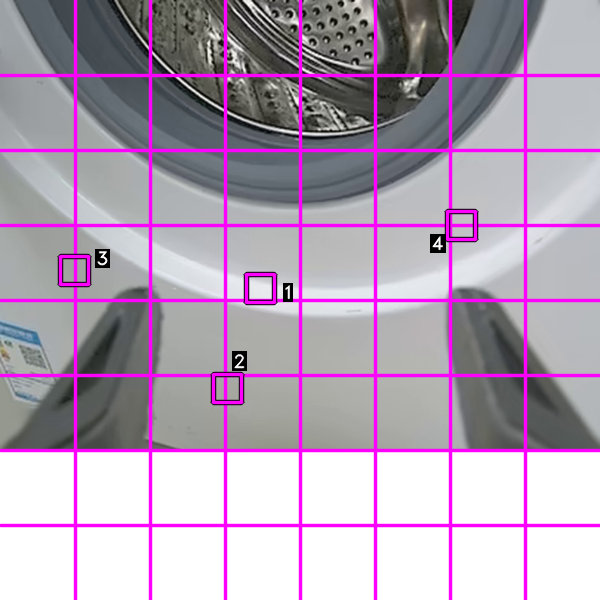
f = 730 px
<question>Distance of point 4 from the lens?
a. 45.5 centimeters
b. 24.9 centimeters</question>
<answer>a</answer>
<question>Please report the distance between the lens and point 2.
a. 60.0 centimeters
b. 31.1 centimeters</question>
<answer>a</answer>
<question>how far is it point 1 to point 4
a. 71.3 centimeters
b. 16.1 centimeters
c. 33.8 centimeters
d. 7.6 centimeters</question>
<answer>b</answer>
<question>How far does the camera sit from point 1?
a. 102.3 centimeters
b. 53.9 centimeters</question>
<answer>b</answer>
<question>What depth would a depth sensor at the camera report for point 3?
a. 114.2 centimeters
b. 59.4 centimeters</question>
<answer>b</answer>
